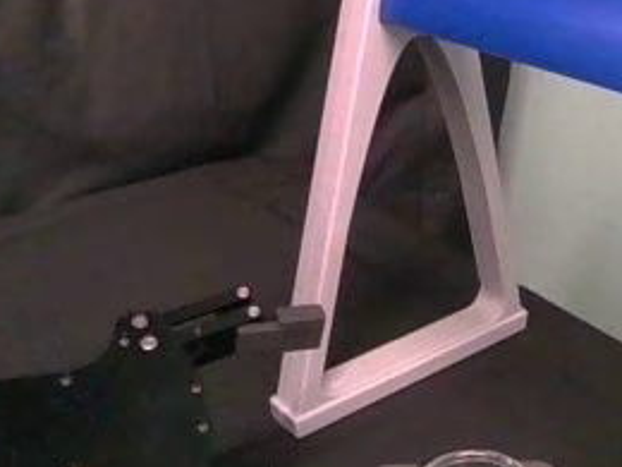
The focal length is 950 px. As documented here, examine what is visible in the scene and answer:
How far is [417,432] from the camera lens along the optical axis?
50.1cm

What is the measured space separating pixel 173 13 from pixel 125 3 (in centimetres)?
3.9

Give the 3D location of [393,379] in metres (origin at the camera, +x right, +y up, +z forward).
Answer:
(0.047, -0.081, 0.528)

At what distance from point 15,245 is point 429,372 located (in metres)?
0.33

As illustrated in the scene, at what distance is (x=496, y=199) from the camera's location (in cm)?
52.4

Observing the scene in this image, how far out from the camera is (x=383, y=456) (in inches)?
19.15

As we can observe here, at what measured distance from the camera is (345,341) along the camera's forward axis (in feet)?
1.92

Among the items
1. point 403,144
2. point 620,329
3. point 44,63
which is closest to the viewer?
point 44,63

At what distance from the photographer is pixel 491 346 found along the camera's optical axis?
0.57 m

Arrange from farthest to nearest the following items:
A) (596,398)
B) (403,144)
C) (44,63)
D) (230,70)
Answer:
1. (403,144)
2. (230,70)
3. (44,63)
4. (596,398)

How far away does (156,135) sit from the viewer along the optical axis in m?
0.78

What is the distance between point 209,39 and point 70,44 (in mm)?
110

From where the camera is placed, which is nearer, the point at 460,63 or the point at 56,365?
the point at 460,63

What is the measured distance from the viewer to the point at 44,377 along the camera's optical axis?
33.2 centimetres

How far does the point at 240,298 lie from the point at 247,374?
19.5 centimetres

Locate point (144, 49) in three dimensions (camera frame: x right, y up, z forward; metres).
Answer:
(-0.129, 0.145, 0.744)

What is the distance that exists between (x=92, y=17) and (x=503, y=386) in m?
0.41

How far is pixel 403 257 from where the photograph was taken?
2.159 ft

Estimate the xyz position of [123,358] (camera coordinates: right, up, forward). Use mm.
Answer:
(-65, -44, 341)

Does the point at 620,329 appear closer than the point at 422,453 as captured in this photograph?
No

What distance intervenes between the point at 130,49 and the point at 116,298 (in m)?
0.21

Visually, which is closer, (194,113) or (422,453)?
(422,453)

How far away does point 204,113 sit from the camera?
2.609 ft
